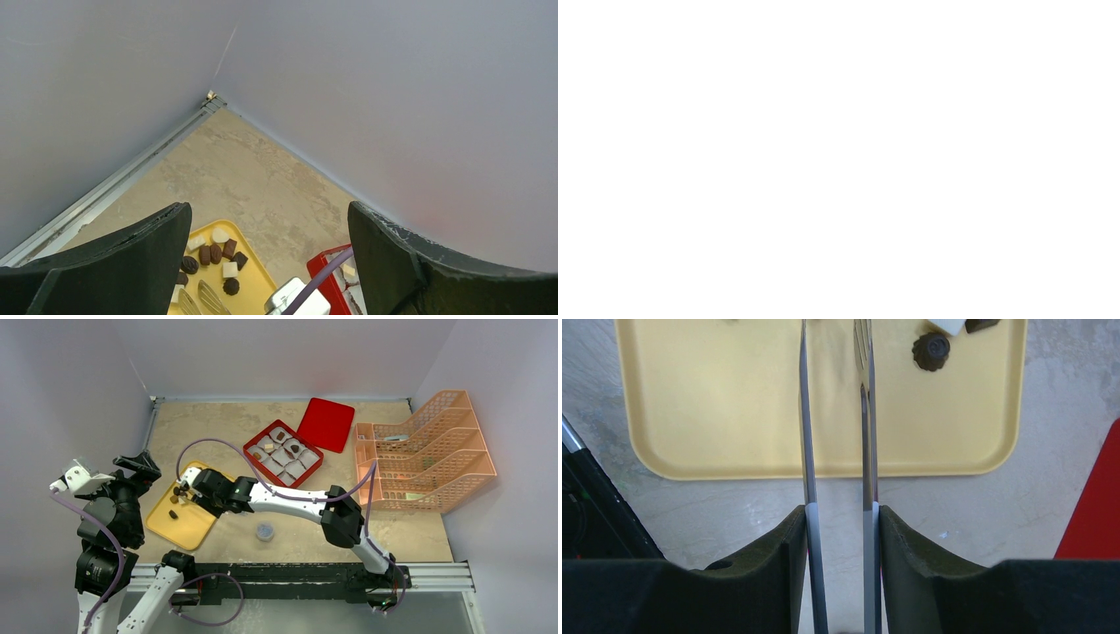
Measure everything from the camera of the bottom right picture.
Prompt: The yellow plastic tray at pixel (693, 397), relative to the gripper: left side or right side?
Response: Left.

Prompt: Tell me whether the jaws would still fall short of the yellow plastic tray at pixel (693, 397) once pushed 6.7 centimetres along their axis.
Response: Yes.

